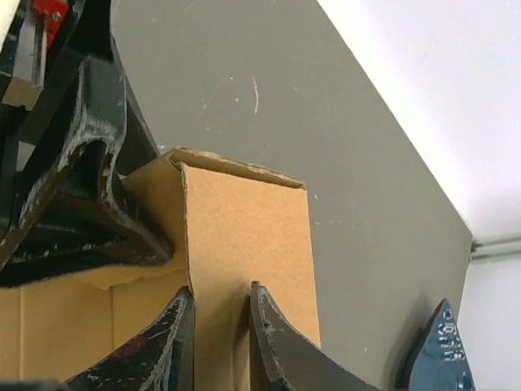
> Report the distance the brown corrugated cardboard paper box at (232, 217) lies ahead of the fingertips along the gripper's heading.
0.8 inches
